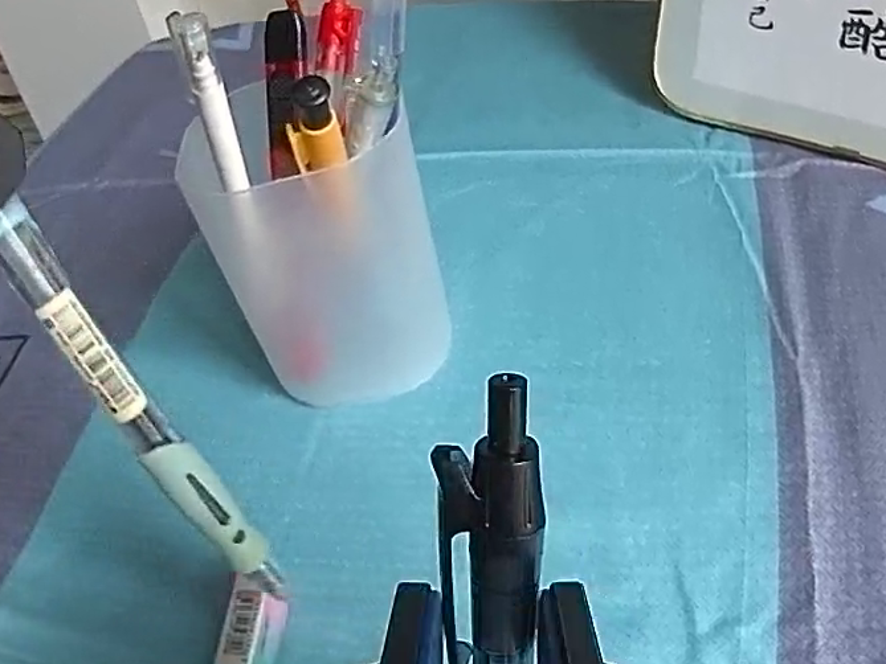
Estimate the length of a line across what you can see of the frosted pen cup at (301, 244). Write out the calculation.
True size ≈ 6.6 cm
Endpoints: (217, 262), (427, 218)
Size in the image = √((427 - 217)² + (262 - 218)²) = 215 px
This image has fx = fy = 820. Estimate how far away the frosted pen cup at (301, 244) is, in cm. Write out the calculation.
Depth = focal length · true size / size in the image = 820 · 6.6 / 215 = 25.2 cm
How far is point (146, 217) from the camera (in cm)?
37.9
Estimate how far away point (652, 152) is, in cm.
34.6
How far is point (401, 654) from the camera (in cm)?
10.1
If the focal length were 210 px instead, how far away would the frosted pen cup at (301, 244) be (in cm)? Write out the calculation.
Depth = focal length · true size / size in the image = 210 · 6.6 / 215 = 6.4 cm
